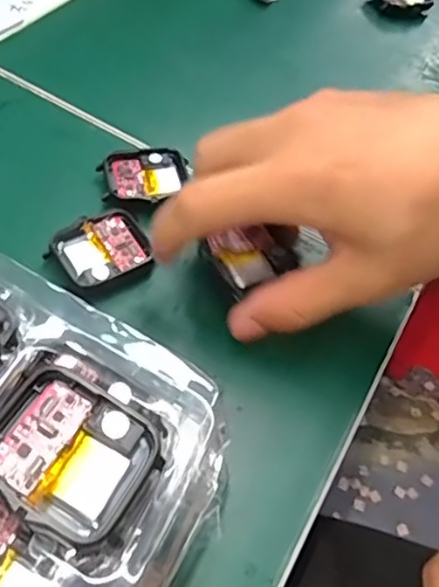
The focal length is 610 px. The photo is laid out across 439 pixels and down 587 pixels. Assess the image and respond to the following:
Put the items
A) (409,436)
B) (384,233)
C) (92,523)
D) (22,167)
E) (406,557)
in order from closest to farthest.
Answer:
(92,523) < (384,233) < (22,167) < (406,557) < (409,436)

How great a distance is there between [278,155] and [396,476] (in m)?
0.936

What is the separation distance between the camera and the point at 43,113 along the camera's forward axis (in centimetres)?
34.7

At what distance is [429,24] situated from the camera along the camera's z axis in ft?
1.562

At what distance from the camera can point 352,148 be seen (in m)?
0.222

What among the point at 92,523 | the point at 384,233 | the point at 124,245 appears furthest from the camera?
the point at 124,245

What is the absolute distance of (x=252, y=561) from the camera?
0.230 metres

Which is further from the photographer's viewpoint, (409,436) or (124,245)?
(409,436)

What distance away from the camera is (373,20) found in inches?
18.42

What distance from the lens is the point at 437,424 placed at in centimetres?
113.2

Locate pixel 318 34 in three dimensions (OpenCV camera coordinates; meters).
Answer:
(0.074, -0.193, 0.445)

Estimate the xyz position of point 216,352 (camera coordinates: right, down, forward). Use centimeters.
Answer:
(-0.2, 2.5, 27.4)

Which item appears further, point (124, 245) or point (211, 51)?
point (211, 51)

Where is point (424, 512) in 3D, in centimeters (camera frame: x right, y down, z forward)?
(31.6, 33.5, 102.8)

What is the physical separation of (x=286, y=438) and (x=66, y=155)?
188mm

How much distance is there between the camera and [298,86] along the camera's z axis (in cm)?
43.4

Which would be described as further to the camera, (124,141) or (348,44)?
(348,44)

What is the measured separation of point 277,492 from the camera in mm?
248

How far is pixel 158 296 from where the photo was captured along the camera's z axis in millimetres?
284

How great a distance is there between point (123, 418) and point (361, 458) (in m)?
0.950

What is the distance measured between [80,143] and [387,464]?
88.5 centimetres

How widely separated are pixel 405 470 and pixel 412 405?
0.416 ft

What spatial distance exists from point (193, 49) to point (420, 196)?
0.270 meters
